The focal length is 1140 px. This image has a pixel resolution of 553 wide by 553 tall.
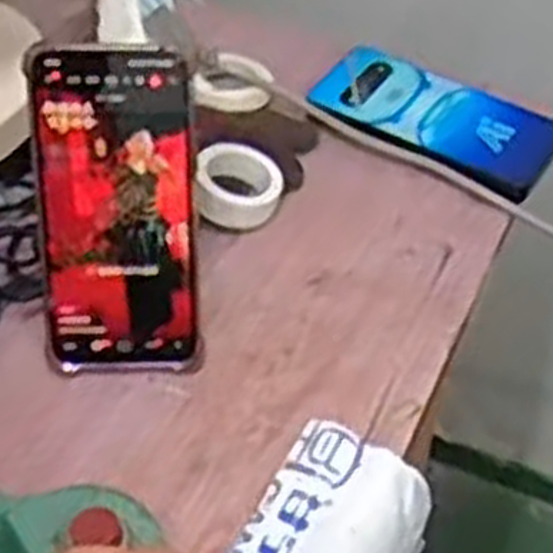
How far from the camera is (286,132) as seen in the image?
732 millimetres

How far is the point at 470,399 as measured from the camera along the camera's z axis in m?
1.36

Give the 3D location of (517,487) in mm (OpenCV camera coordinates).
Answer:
(302, 264, 1408)

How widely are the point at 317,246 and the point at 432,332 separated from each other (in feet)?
0.30

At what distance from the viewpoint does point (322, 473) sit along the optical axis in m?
0.56

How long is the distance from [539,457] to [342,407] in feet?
2.79

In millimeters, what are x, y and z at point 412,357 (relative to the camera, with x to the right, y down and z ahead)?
(74, 44, 613)

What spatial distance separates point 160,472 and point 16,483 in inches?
2.68

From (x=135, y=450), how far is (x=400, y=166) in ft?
0.84

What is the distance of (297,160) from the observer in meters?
0.71

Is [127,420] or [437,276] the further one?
[437,276]

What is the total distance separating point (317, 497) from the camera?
550 millimetres

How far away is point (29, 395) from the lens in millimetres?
595

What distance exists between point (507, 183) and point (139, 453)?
0.28 metres

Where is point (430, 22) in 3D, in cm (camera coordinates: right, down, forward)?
(14.1, -23.3, 102.6)

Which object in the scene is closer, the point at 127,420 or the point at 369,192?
the point at 127,420

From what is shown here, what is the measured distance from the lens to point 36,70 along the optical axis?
54.5 centimetres

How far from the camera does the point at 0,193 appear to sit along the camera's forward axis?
67.5 centimetres

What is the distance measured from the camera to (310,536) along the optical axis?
0.54m

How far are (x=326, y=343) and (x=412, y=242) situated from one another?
0.10 metres
